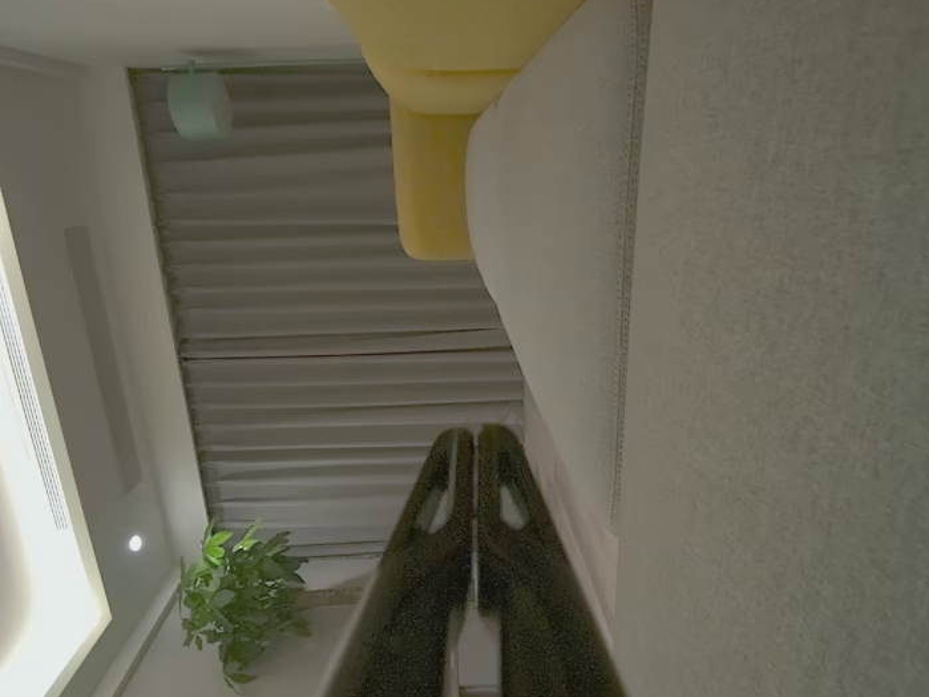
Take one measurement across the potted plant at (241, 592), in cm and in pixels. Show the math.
Real size: about 74.6 cm
Edges: (240, 538), (245, 683)
Size in pixels = sqrt((245 - 240)^2 + (683 - 538)^2) = 145 px
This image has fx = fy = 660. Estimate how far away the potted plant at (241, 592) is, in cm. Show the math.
Distance from the camera = focal length * real size / size in pixels = 660 * 74.6 / 145 = 339.6 cm
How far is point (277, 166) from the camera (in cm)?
360.4
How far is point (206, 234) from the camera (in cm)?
371.4
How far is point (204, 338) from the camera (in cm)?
390.3
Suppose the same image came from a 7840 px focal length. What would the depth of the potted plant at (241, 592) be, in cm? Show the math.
Distance from the camera = focal length * real size / size in pixels = 7840 * 74.6 / 145 = 4033.5 cm
